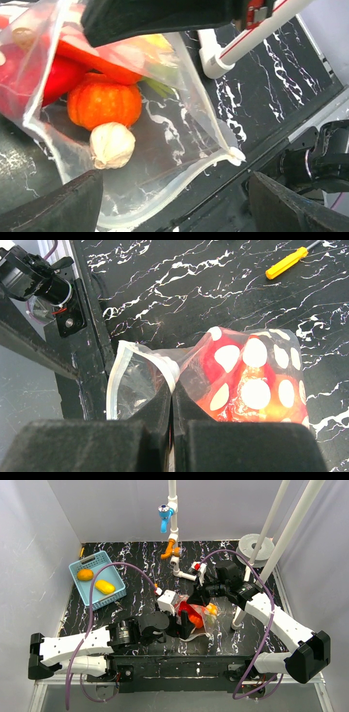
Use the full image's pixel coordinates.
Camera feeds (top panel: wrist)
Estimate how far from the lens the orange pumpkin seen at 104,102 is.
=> 294 mm
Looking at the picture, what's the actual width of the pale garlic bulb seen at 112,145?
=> 43 mm
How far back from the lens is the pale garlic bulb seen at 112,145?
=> 279 mm
